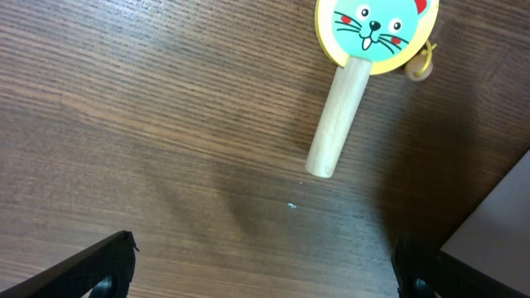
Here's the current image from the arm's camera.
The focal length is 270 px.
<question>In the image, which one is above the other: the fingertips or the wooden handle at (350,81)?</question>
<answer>In the image, the wooden handle at (350,81) is above the fingertips.</answer>
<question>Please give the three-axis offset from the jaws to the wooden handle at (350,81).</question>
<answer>That's 38 millimeters to the right, 47 millimeters up and 49 millimeters forward.</answer>
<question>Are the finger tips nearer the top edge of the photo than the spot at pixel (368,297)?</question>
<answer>Yes.</answer>
